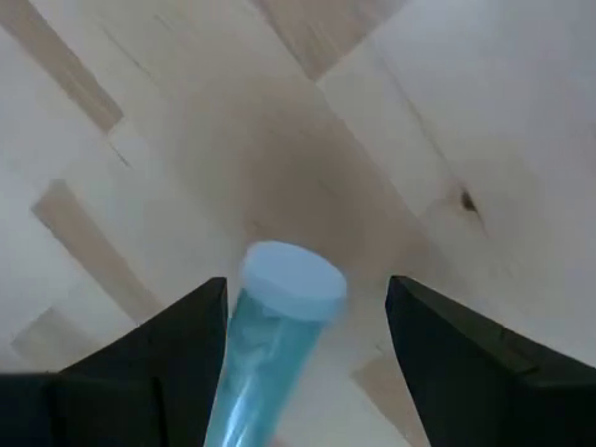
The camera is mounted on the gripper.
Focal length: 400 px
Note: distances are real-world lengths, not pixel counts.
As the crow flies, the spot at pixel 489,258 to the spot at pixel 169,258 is 0.089m.
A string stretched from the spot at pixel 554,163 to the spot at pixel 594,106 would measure 0.015m.
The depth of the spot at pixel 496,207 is 0.106m.
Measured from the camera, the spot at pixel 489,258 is 0.110m away.
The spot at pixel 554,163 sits 0.102m from the camera.
